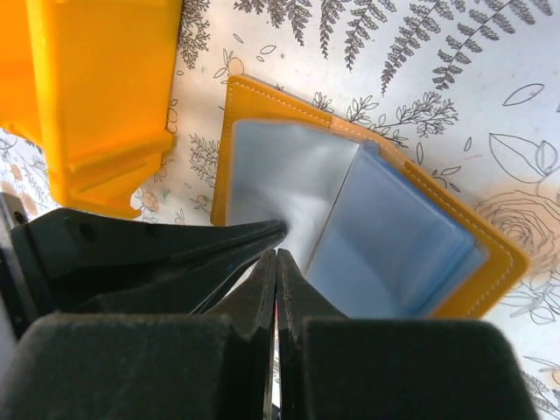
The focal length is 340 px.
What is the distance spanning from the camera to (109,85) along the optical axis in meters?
0.162

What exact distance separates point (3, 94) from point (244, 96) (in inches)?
6.80

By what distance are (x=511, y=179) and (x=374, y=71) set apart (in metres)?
0.071

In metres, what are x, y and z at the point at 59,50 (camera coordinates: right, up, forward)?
(-0.084, 0.062, 0.130)

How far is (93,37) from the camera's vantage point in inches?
5.51

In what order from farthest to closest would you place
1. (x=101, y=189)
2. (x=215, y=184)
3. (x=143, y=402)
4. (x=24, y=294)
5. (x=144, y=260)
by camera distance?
(x=215, y=184) → (x=101, y=189) → (x=144, y=260) → (x=24, y=294) → (x=143, y=402)

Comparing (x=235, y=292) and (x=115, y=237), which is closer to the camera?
(x=235, y=292)

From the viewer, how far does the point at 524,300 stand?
0.153 metres

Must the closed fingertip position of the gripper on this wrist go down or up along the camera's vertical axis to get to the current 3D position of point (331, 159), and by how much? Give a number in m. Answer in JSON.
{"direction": "up", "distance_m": 0.045}

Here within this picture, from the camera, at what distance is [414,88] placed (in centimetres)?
14.0

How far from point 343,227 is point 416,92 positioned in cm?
6.7

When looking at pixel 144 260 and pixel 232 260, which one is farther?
pixel 232 260

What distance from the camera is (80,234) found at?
11.0 cm

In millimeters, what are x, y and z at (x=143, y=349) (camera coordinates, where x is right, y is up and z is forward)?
(-13, -13, 32)

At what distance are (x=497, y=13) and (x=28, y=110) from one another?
0.925 feet

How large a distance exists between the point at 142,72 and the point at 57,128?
54 millimetres

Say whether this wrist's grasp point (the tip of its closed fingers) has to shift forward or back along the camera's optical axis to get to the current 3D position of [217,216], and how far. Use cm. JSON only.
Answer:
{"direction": "forward", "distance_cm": 8.5}

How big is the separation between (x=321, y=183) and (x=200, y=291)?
0.257 feet

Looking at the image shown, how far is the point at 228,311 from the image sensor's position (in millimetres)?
83

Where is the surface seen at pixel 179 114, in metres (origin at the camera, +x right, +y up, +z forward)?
(-0.063, 0.062, 0.213)

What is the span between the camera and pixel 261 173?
185 mm

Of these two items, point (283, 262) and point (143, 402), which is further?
point (283, 262)

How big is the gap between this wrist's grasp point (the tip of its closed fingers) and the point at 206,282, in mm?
33

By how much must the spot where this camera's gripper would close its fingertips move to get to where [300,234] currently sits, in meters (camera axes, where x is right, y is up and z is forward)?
(0.013, 0.008, 0.053)

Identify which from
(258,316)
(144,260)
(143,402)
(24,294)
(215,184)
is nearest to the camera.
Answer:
(143,402)

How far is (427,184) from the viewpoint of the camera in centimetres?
13.7

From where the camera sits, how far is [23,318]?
0.339 ft
